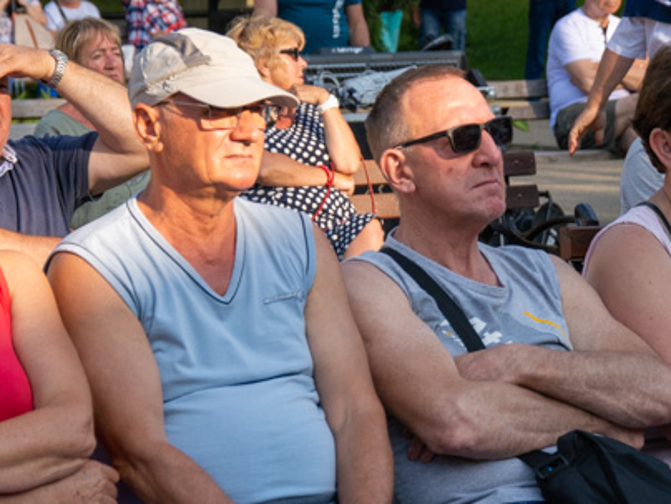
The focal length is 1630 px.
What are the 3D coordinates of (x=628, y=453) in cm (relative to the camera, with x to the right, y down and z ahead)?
(61, 42, 339)

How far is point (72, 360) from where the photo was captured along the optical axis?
10.8 feet

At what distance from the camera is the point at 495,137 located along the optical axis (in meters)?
3.89

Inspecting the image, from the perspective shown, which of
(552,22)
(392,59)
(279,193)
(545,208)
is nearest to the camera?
(279,193)

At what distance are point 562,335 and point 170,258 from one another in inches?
37.1

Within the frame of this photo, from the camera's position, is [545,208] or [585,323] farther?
[545,208]

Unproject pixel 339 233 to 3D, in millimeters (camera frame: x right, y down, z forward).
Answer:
(17, -72, 6467)

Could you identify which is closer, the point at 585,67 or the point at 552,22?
the point at 585,67

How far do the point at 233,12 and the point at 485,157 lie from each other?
14190 mm

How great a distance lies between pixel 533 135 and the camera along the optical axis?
15711 mm

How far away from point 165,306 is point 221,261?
20cm

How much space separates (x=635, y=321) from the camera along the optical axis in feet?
12.8

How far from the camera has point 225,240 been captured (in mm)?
3567

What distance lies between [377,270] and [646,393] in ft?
2.17

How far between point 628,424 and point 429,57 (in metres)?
7.78

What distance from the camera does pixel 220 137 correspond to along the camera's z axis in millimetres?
3541

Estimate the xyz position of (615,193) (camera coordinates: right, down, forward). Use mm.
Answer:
(2042, -424, 11877)

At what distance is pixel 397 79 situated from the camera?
395 cm

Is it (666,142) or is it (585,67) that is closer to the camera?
(666,142)

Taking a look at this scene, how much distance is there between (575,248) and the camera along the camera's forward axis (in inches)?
198

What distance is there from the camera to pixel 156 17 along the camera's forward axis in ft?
45.1

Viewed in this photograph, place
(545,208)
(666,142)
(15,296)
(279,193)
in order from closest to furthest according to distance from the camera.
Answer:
(15,296)
(666,142)
(279,193)
(545,208)

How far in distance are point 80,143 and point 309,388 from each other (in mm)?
1757
